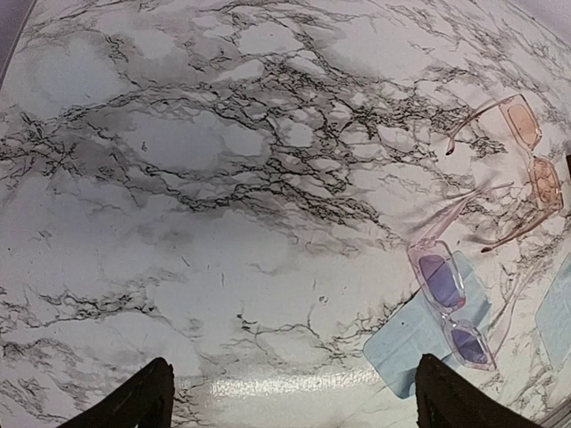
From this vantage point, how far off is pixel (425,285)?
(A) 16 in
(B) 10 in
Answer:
B
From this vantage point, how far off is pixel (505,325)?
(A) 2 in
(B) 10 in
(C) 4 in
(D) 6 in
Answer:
B
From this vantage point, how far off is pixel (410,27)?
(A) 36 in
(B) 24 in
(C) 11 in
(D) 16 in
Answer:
C
